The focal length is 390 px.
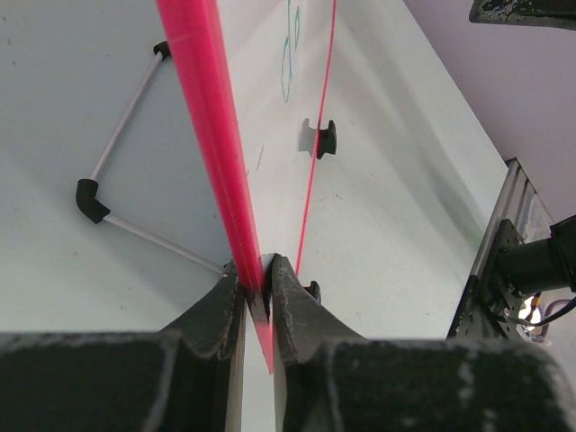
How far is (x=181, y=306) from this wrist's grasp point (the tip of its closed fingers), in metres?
0.101

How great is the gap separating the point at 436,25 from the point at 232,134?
2.394 ft

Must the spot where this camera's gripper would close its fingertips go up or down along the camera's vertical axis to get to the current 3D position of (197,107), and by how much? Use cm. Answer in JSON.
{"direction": "up", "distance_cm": 3.6}

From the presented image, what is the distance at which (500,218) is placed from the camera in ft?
1.977

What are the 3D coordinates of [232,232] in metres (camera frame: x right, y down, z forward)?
(-0.013, 0.004, 0.088)

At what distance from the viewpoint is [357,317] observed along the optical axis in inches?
12.75

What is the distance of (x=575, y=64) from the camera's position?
0.626m

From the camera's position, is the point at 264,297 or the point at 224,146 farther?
the point at 264,297

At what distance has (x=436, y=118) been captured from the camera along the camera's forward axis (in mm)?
574

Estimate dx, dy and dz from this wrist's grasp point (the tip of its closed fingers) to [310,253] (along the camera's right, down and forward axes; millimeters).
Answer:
(29, 11, 165)

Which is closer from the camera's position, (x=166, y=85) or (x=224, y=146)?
(x=224, y=146)

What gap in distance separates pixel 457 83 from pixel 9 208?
741 mm

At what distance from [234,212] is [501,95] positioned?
761mm

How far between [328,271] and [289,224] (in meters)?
0.051

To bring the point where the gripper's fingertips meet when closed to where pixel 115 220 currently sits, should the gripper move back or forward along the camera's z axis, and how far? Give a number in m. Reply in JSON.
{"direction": "forward", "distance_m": 0.067}

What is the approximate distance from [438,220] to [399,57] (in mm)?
247

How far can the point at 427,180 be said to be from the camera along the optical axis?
492 mm

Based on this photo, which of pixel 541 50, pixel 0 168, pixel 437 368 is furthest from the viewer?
pixel 541 50

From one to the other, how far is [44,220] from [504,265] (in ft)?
1.694

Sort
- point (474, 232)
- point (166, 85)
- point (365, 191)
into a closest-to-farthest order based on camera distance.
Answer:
point (166, 85) < point (365, 191) < point (474, 232)

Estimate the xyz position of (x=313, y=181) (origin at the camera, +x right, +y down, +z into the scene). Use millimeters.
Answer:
(22, -31, 346)

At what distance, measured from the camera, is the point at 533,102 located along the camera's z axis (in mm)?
681

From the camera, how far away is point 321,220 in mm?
336

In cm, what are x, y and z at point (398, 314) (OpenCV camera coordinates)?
(10.0, 9.0, 36.0)

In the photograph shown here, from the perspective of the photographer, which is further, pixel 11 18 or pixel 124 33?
pixel 124 33

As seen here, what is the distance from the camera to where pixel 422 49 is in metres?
0.627

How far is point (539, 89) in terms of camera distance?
668 millimetres
